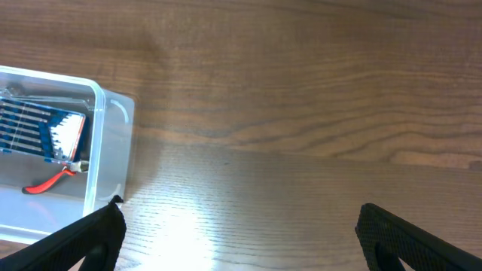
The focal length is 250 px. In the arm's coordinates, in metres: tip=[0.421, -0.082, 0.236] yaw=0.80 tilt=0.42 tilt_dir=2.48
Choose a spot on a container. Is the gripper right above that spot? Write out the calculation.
Container: pixel (35, 214)
Spot straight below the gripper: (248, 157)
Error right in the image ≈ -0.320 m
Error up in the image ≈ -0.093 m
Image right, in the arm's axes = (cos(yaw), sin(yaw)) = (cos(0.80), sin(0.80)) = (0.697, 0.717)
Image up, in the arm's axes = (-sin(yaw), cos(yaw)) = (-0.717, 0.697)
Move = error right × image right + error up × image up = -0.320 × (0.697, 0.717) + (-0.093) × (-0.717, 0.697) = (-0.156, -0.294) m
Target = tip + move = (0.421, -0.082) + (-0.156, -0.294) = (0.265, -0.376) m
Length of the move = √((-0.156)² + (-0.294)²) = 0.333 m
Lined up (within 0.02 m)? 0.333 ≥ 0.02, so no
